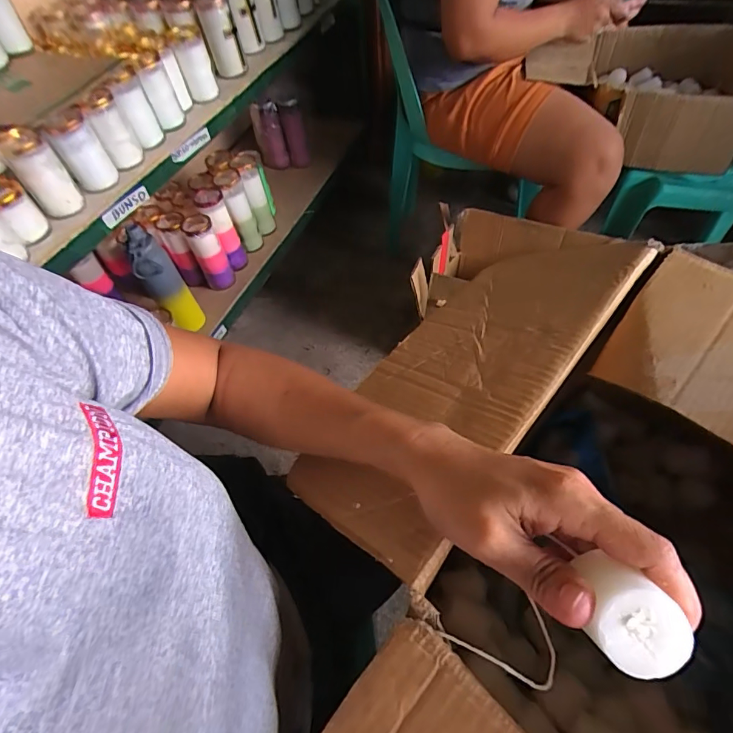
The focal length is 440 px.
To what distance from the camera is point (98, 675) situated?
0.621 feet

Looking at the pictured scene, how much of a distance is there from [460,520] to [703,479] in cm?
48.2

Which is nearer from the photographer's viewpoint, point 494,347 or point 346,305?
point 494,347

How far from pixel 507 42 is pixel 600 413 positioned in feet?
2.502

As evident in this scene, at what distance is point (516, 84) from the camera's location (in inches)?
36.53

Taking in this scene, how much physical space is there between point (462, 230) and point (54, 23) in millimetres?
1033

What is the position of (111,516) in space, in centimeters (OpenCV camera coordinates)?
(-12.5, 7.4, 21.8)

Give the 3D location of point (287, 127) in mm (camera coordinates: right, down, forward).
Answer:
(-268, -811, 1507)

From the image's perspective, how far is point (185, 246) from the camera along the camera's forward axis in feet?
3.732

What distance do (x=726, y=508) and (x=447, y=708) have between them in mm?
474

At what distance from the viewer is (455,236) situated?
115.9 cm

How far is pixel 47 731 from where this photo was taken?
0.171 metres

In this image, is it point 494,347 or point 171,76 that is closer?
point 494,347

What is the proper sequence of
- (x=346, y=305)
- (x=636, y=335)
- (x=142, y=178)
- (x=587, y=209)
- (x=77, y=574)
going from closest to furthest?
(x=77, y=574) < (x=636, y=335) < (x=142, y=178) < (x=587, y=209) < (x=346, y=305)

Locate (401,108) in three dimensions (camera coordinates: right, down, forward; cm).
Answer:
(9.0, -66.4, 114.4)

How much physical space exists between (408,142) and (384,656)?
1196 millimetres

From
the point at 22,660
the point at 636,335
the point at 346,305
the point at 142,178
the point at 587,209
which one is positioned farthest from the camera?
the point at 346,305

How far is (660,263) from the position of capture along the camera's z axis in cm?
42.2

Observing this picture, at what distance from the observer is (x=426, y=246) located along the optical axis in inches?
59.63

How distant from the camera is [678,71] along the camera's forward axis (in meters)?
1.092

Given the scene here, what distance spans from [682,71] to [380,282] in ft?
3.009

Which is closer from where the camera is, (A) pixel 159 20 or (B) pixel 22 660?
(B) pixel 22 660

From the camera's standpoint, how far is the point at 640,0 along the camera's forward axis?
35.68 inches
